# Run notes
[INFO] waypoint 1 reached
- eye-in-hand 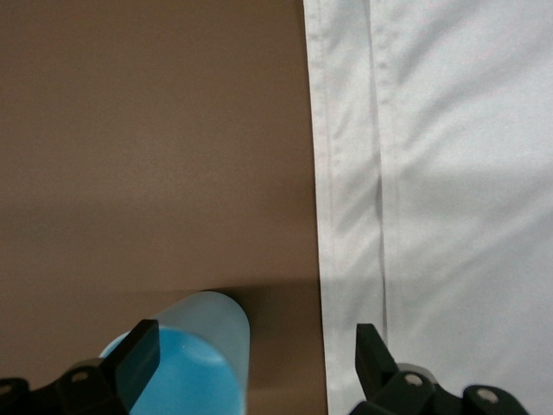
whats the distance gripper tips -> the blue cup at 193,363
3.3 in

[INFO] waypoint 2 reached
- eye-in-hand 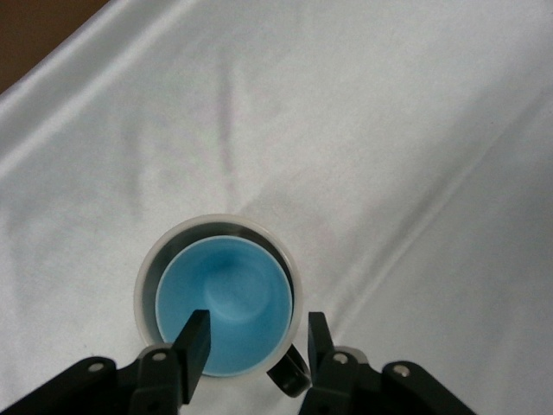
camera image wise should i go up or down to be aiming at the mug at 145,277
Up

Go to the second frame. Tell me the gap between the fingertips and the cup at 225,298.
3.9 in

